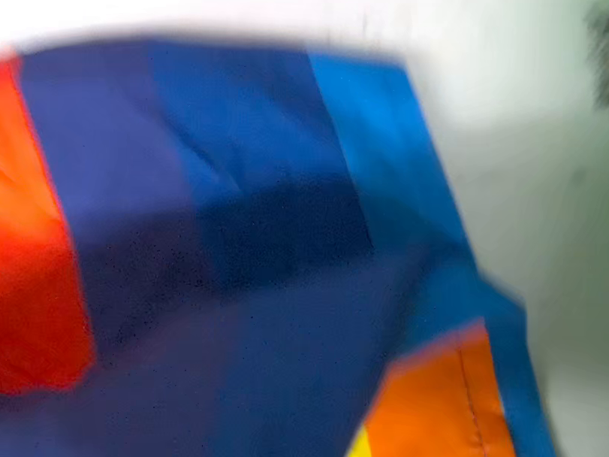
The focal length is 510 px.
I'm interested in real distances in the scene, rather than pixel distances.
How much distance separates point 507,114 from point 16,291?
0.229 m

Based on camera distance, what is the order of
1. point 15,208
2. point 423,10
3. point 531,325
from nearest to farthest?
point 531,325
point 15,208
point 423,10

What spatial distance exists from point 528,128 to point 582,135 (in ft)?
0.069

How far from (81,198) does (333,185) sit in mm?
112

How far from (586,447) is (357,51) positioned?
7.23 inches

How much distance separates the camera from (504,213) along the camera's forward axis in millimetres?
218

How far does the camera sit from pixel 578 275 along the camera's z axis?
0.206 metres

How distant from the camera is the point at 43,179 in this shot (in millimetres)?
227

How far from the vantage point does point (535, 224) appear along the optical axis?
8.44 inches

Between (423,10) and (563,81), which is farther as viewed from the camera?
(423,10)

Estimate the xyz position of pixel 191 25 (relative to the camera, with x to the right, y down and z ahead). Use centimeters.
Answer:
(-6.3, -10.5, 27.6)

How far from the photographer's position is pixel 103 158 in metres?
0.226

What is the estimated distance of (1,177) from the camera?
23.0cm

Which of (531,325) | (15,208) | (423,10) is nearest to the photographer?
(531,325)

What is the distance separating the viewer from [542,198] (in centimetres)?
21.7

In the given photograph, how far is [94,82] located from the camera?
0.241 metres

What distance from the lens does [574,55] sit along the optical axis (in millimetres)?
233

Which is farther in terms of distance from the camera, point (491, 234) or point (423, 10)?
point (423, 10)

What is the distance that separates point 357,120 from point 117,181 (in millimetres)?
110

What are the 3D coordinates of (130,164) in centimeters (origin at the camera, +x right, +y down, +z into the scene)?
(-7.9, -2.7, 22.3)

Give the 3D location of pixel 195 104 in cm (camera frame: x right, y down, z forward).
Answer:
(-5.1, -5.4, 23.2)

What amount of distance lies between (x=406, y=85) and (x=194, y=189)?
106mm

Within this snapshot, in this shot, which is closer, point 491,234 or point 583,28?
point 491,234
